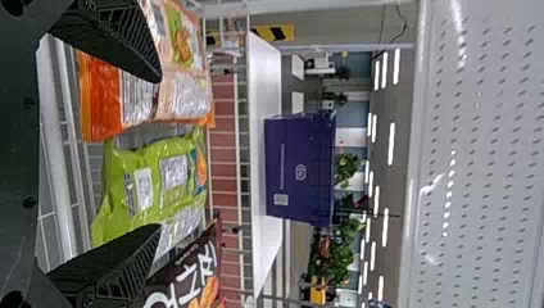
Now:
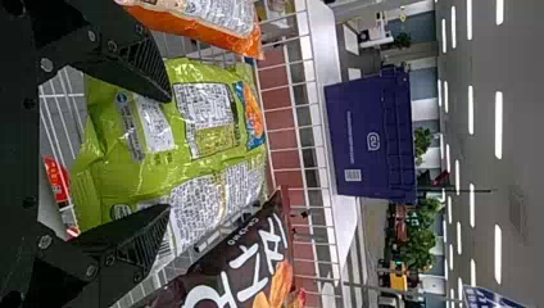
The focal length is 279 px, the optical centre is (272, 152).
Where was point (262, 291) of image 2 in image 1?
[195, 298]
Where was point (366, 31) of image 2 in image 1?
[312, 59]
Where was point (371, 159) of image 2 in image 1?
[297, 188]
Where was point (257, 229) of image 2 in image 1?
[196, 252]
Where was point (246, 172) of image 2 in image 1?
[190, 212]
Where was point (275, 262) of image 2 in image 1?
[206, 277]
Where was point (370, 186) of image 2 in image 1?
[294, 210]
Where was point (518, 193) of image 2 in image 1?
hidden
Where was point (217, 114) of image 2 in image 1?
[178, 177]
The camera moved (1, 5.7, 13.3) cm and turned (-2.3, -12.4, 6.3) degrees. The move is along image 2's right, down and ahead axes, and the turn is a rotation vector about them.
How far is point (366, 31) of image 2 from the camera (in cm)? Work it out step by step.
Match in image 1: (312, 59)
Lens distortion: small
Without the rotation = (312, 59) rotated by (2.3, 12.4, -6.3) degrees = (365, 33)
Parallax in y = 33 - 31 = 2 px, too small to triangulate
Estimated depth ≈ 838.2 cm
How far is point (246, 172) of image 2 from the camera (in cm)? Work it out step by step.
Match in image 1: (190, 212)
Lens distortion: small
Without the rotation = (190, 212) rotated by (2.3, 12.4, -6.3) degrees = (259, 203)
Parallax in y = 203 - 172 = 31 px
Pixels from centre = 203 - 152 = 51 px
Depth = (focal length * move down - pixels from centre * move ahead) / parallax = (279 * 5.7 - 51 * 13.3) / 31 = (1590.3 - 678.3) / 31 = 912 / 31 = 29.4 cm
